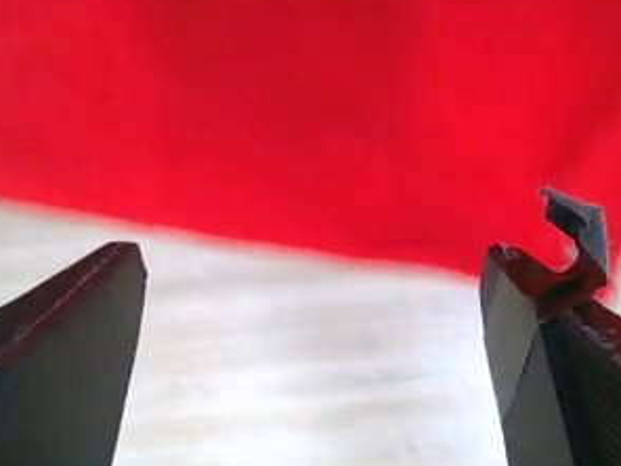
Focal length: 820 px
[request] Straight-line distance, the surface at (391,255) to the surface at (257,175)? A rough figure will do.
[reply] 46 millimetres
[request] Straight-line distance, the surface at (114,101) to the surface at (397,259)? A rough figure will do.
[reply] 93 millimetres
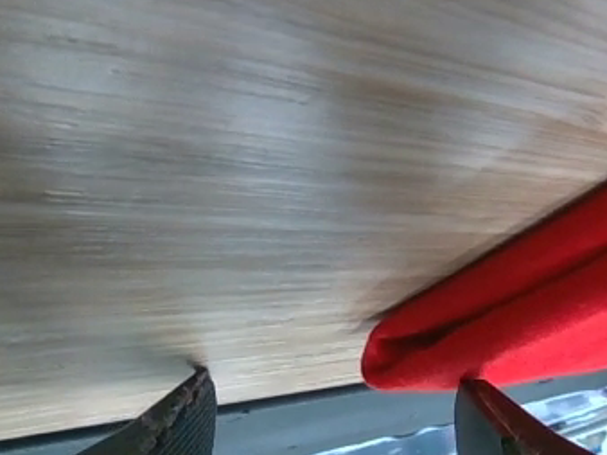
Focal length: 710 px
[request] Straight-line distance, the surface at (117,164) to the surface at (431,220)? A rough figure will do.
[reply] 49 millimetres
[request] Straight-line distance, the surface at (76,247) to the surface at (259,414)? A rough figure will do.
[reply] 135 millimetres
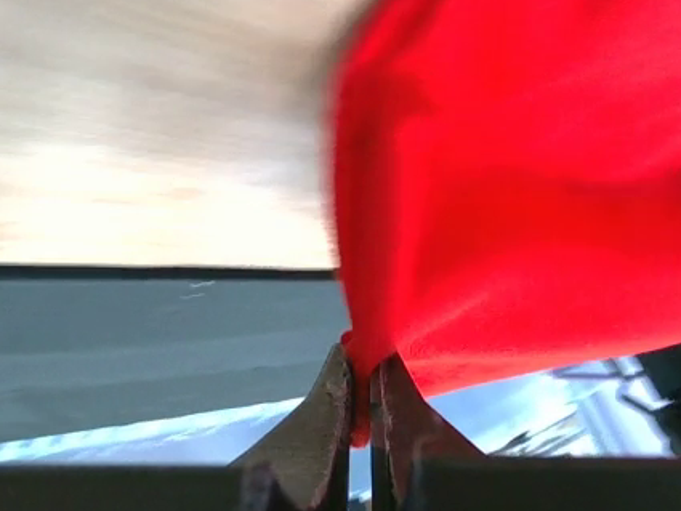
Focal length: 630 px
[request] Straight-line distance, the surface at (467,106) to the surface at (356,140)? A rough figure will do.
[reply] 31 millimetres
[request] Straight-line distance, the surface at (95,351) to the surface at (393,439)? A rough figure will do.
[reply] 141 millimetres
